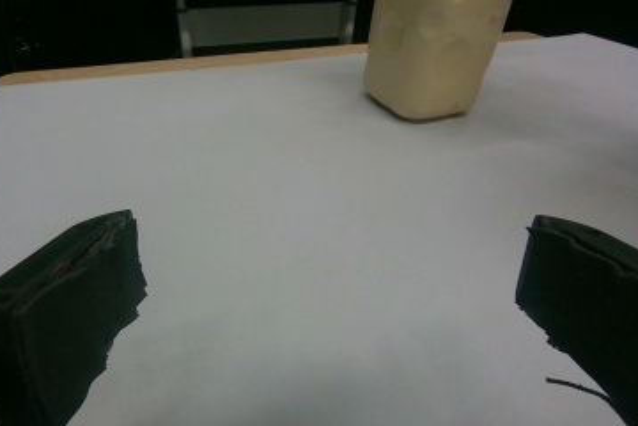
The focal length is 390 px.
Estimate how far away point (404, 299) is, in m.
0.184
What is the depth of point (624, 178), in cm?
27.6
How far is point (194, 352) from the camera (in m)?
0.158
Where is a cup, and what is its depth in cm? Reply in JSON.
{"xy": [431, 57], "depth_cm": 28.9}
